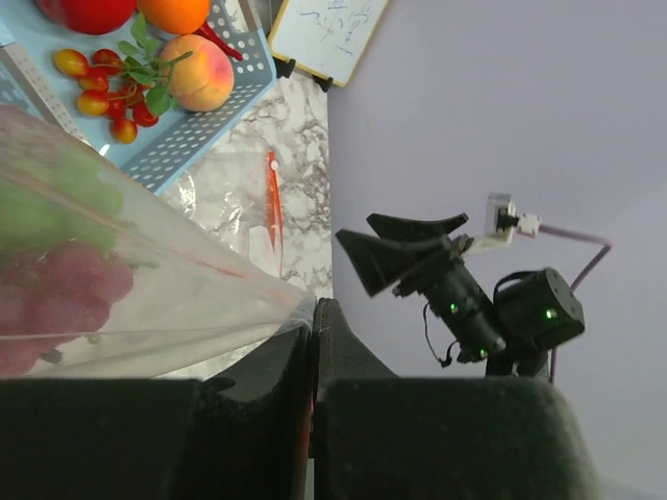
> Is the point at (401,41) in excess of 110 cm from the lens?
No.
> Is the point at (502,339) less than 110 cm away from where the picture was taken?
Yes.
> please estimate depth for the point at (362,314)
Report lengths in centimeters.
95.5 cm.
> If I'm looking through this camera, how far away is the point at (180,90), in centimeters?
44.7 cm.
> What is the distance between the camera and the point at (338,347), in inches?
3.7 in.
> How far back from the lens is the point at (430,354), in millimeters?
905 mm.
